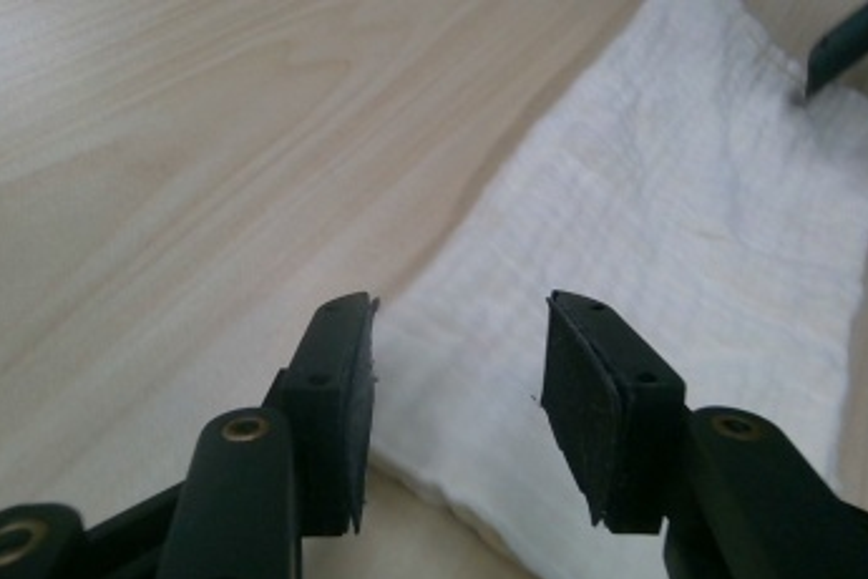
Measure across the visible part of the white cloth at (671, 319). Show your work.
Real span ≈ 14.3 cm
Edges: (498, 174), (834, 455)
Span in pixels = √((834 − 498)² + (455 − 174)²) = 438 px
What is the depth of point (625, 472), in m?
0.075
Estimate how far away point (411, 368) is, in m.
0.152
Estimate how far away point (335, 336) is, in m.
0.088
